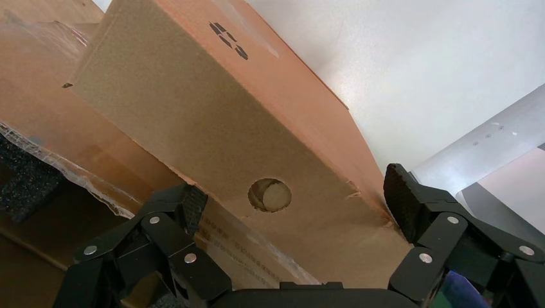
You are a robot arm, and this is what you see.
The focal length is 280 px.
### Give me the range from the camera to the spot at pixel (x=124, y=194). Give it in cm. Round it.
19 cm

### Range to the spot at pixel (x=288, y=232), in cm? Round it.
14 cm

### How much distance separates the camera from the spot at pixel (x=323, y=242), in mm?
142 mm

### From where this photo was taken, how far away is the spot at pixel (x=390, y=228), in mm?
134 mm

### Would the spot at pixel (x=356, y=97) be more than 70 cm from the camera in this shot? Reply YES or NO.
NO

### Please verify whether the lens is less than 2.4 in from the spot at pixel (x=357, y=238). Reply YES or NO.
NO

